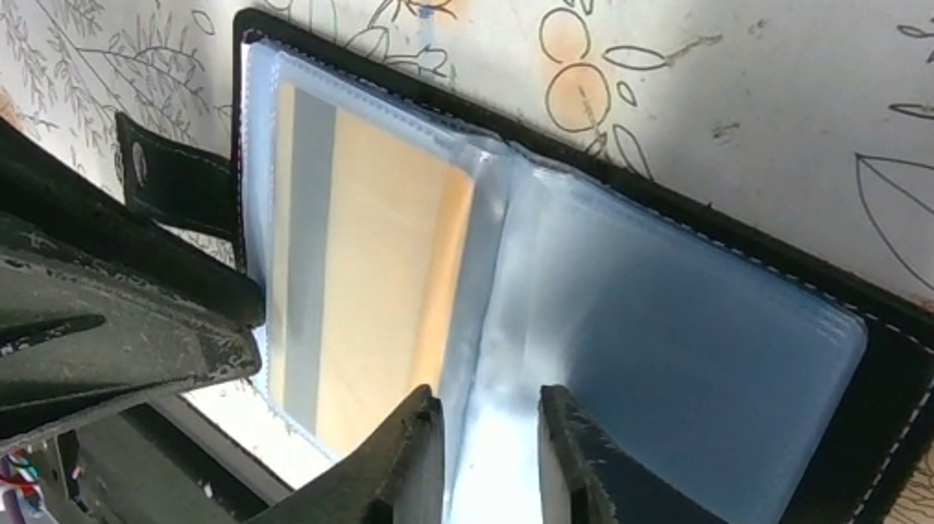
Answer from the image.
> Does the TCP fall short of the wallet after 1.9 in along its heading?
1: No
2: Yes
1
